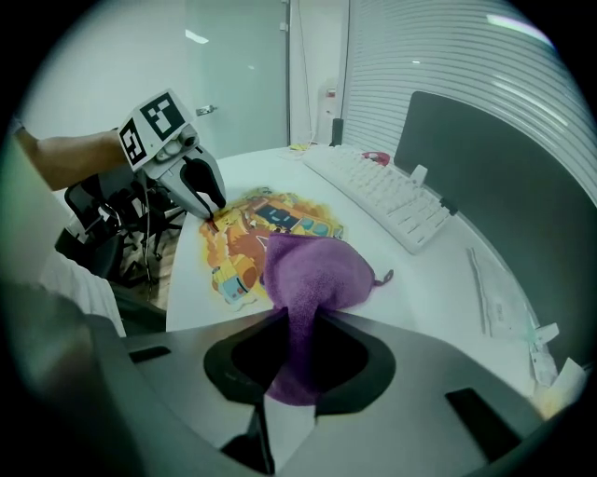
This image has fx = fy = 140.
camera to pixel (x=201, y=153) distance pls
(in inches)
7.4
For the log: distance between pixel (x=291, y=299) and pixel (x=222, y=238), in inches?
5.7
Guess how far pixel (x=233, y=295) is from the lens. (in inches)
5.4
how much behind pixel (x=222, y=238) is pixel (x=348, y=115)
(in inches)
12.8
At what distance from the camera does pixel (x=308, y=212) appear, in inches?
8.9
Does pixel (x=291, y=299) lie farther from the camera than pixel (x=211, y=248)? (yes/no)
No.
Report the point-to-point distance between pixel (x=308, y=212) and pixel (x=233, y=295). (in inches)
6.3
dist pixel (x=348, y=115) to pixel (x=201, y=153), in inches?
26.2
